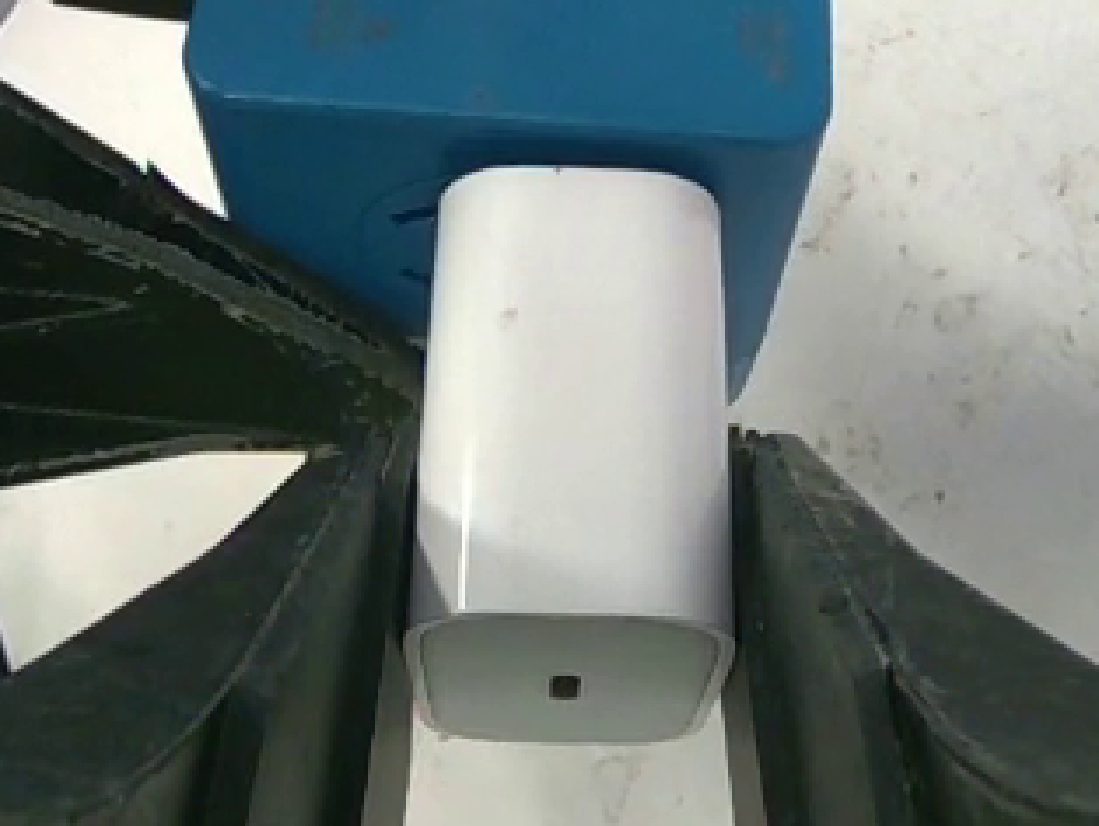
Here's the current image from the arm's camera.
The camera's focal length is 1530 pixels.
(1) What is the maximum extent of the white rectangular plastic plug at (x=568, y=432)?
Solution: 5.1 centimeters.
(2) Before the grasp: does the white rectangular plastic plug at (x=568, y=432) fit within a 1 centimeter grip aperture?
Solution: No.
